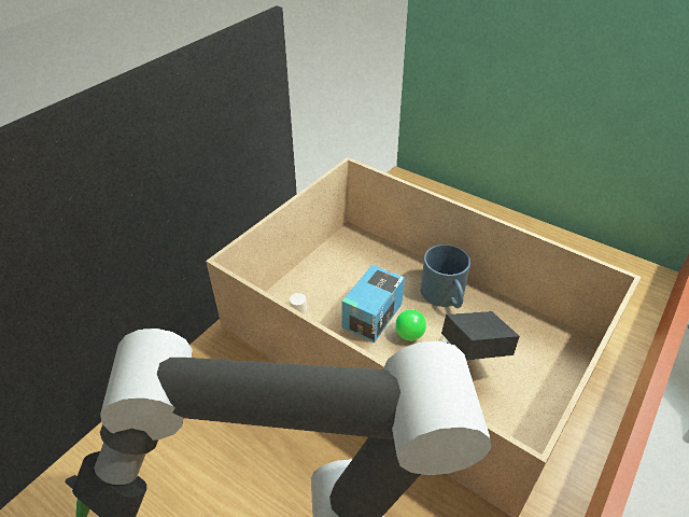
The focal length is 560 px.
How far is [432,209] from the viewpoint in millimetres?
1101

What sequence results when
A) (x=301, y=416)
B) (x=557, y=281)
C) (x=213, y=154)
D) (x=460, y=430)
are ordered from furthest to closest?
(x=213, y=154), (x=557, y=281), (x=301, y=416), (x=460, y=430)

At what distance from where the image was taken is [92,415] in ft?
4.624

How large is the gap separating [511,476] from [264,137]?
1106 millimetres

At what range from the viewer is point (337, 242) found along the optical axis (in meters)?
1.230

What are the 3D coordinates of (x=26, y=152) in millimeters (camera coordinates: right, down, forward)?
(-571, -190, 1000)

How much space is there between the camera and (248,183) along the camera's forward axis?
1559mm

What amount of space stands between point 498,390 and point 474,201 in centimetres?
53.5

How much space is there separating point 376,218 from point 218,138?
0.472 meters

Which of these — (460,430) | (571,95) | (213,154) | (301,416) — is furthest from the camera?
(213,154)

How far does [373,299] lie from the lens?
3.283 ft

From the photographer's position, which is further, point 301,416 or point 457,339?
point 457,339

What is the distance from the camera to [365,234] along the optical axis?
125.1 cm

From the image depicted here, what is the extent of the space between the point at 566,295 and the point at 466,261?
0.190 metres

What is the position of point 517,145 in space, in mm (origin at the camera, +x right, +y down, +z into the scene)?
(387, -252, 1249)

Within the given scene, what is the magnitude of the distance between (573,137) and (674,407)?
1.303m

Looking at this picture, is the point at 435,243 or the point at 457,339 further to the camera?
the point at 435,243

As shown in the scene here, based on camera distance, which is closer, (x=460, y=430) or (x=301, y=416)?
(x=460, y=430)

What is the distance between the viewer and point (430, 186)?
4.552 ft

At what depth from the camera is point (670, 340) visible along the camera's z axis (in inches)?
33.03

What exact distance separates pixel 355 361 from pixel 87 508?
389 mm

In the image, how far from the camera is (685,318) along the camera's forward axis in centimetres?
87.2

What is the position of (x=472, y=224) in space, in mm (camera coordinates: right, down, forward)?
(243, -65, 1060)
